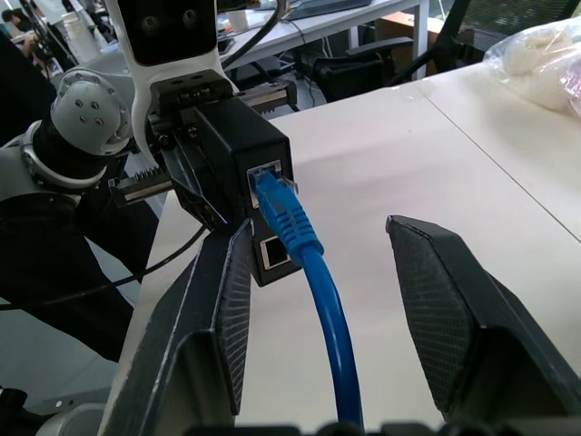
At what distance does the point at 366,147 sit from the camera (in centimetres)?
47.1

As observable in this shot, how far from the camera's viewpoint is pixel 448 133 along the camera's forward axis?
448 millimetres

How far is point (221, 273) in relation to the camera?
0.070 metres

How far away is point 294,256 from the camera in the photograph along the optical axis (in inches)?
3.74

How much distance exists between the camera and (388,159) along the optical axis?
1.440 ft

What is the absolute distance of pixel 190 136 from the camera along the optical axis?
155mm

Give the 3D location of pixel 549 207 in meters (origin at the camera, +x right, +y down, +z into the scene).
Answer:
(0.242, -0.008, 0.326)

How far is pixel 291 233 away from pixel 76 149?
0.223m

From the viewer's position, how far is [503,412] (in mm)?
60

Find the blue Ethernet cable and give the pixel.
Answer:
[327, 294]

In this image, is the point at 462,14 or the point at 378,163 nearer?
the point at 378,163

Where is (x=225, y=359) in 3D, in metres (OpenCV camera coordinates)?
(-0.011, 0.025, 0.064)

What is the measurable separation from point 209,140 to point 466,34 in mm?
1057

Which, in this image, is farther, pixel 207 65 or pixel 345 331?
pixel 207 65

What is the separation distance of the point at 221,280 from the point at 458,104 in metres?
0.515

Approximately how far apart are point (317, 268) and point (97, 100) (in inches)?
8.37

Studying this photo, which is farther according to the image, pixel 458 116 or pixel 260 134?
pixel 458 116

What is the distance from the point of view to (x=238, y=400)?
0.240ft
